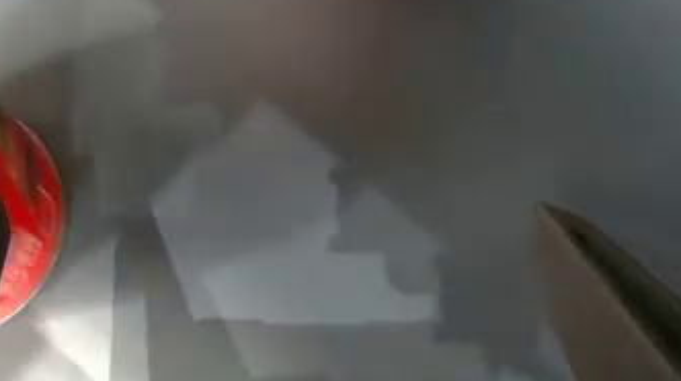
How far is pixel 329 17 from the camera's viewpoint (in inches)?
8.90

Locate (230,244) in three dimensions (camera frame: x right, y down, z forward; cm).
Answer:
(-3.3, 1.6, 19.7)

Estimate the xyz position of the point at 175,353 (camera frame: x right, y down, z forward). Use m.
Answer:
(-0.047, 0.047, 0.184)

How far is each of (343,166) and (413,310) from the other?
0.158 feet

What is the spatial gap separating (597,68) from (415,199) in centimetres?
7.4

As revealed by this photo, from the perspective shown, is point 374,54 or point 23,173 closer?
point 23,173

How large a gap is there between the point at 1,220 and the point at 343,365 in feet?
0.35

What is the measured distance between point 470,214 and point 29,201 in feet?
0.41

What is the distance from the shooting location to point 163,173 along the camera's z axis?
7.95 inches

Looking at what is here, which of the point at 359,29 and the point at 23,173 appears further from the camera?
the point at 359,29

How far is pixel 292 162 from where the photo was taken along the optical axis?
20.8 cm

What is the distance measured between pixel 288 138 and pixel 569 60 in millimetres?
93

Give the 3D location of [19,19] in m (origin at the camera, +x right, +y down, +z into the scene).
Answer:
(-0.108, -0.059, 0.215)

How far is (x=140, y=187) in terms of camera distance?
200mm

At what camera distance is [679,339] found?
9.7 cm

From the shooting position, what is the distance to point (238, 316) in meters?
0.19

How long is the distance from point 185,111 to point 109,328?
73 millimetres

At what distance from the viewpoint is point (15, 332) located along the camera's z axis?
18.1cm

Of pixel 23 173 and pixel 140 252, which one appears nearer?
pixel 23 173

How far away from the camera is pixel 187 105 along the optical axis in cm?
21.1

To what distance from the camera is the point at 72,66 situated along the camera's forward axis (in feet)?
0.69
